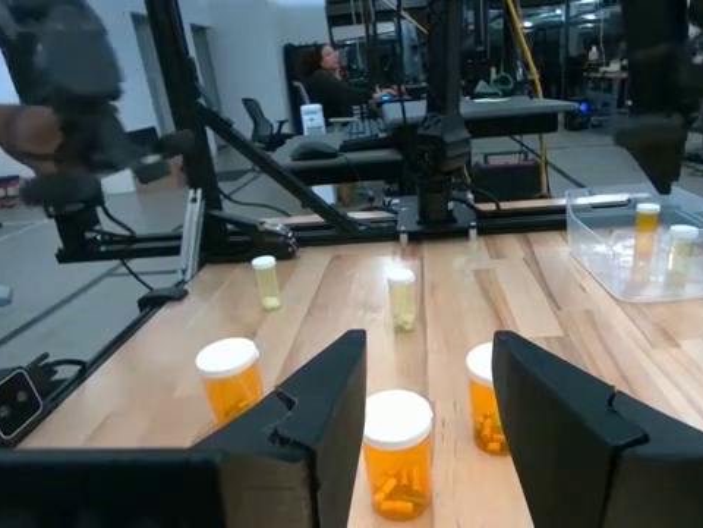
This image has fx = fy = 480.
**How far does the surface at (221,316) lie from the point of view of this shot?
a. 30 centimetres
b. 15 centimetres
c. 57 centimetres
d. 110 centimetres**
c. 57 centimetres

**So how far is the surface at (520,248) from the surface at (6,239)?
a. 408 centimetres
b. 195 centimetres**
a. 408 centimetres

**does the camera sit more than 60 centimetres from the surface at (292,214)
a. Yes
b. No**
a. Yes

**What's the range from the camera to the surface at (6,239)?
a. 367 centimetres
b. 183 centimetres**
a. 367 centimetres

